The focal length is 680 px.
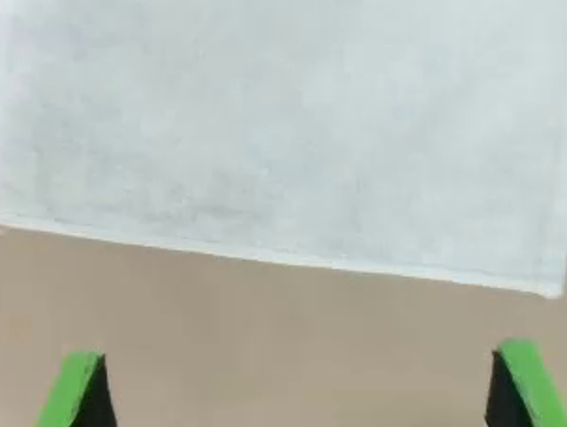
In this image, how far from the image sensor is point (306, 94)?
1.148ft

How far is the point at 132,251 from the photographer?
0.367 m

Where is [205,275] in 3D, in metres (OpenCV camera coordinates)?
(-0.042, 0.033, 0.365)

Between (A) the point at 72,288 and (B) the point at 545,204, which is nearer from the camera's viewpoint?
(B) the point at 545,204

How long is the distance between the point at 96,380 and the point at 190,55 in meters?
0.252

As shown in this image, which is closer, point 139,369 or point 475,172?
point 475,172

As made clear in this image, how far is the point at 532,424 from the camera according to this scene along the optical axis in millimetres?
107

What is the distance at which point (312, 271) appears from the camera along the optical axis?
1.179 feet

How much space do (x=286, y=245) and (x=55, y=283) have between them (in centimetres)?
13.4

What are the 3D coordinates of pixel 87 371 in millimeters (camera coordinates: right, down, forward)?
(-38, 31, 128)

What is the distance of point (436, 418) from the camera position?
36.3 centimetres

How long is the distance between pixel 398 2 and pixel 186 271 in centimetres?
18.2

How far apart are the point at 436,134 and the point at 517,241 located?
2.84 inches

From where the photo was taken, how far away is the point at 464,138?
34.5cm

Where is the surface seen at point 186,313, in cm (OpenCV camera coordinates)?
(-5.3, 5.5, 36.8)

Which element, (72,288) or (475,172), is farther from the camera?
(72,288)

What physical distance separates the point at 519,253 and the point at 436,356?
0.071 m

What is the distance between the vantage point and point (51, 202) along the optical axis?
0.368 meters

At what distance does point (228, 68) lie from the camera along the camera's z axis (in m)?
0.352

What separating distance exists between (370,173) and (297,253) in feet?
0.185

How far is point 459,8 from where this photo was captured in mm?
339
